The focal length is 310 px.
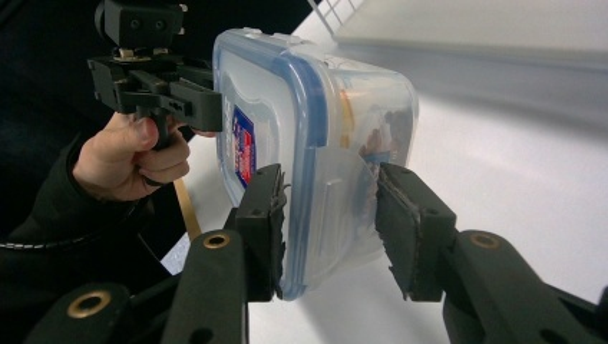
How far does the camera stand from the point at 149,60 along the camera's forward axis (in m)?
0.231

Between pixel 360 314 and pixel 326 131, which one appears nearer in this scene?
pixel 326 131

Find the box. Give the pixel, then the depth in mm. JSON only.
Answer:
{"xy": [287, 93], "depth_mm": 93}

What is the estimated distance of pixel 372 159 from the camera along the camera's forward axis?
0.314ft

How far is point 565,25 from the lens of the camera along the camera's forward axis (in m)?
0.184

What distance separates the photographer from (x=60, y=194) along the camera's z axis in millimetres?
292

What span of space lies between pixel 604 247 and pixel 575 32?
12.4 cm

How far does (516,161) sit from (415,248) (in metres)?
0.137

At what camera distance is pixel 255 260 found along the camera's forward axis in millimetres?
73

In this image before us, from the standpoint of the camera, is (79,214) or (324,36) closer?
(79,214)

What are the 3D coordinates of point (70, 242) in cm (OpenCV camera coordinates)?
(-24.3, 7.5, 32.4)

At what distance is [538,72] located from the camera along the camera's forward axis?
19.4 cm

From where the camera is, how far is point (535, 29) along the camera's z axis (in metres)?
0.195

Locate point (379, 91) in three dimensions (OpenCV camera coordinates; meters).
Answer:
(0.023, -0.024, 0.094)

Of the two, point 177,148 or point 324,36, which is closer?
point 177,148

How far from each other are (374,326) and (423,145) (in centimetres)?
12.2

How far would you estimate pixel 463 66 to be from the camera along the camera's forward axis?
235mm

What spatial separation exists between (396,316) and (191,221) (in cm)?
25.6
